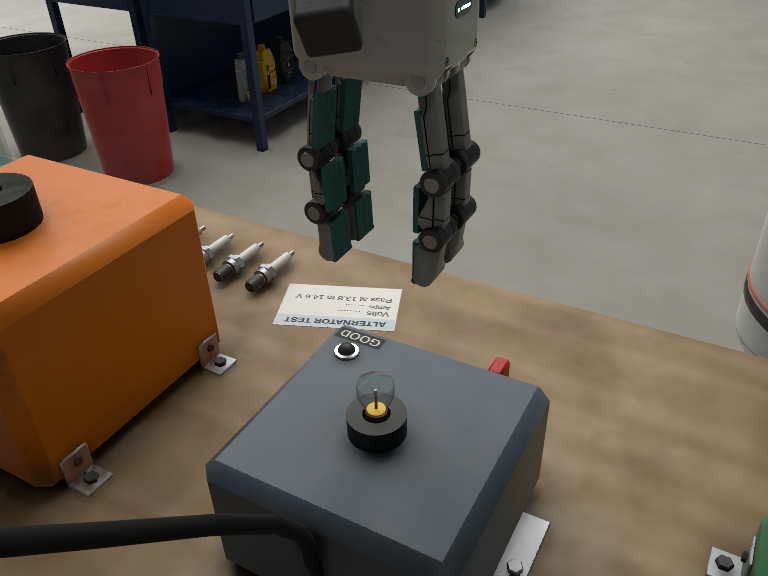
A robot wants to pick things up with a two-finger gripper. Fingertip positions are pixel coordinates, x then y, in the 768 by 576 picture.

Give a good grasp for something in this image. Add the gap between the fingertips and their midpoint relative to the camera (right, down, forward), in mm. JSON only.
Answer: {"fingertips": [[238, 250], [268, 263]], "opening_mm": 49, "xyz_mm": [-155, -37, 846]}

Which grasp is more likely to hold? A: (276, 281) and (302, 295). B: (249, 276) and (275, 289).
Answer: B

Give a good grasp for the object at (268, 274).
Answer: [[249, 271], [283, 289]]

